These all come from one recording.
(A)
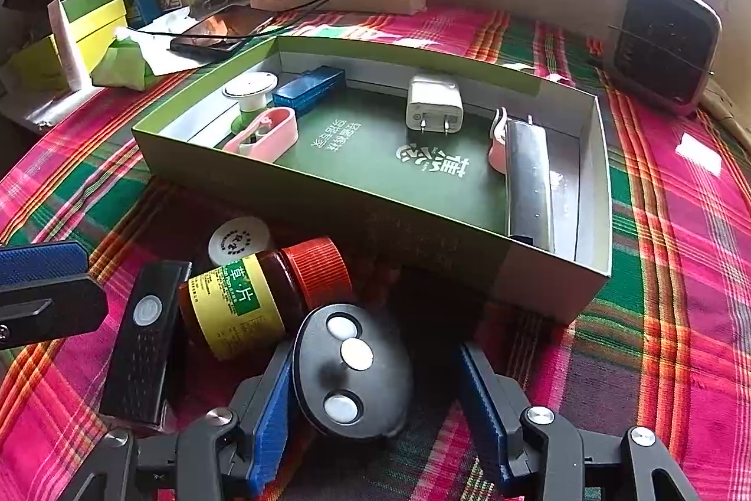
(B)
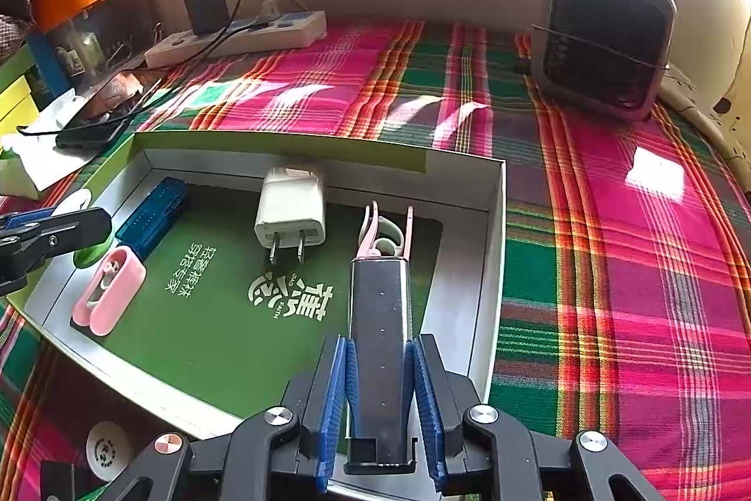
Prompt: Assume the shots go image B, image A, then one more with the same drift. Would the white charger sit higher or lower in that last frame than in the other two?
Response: higher

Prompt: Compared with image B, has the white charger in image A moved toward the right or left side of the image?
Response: right

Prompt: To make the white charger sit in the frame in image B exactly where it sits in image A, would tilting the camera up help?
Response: no

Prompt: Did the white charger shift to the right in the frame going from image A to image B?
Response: no

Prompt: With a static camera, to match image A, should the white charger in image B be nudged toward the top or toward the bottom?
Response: toward the top

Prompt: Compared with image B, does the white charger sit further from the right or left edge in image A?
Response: left

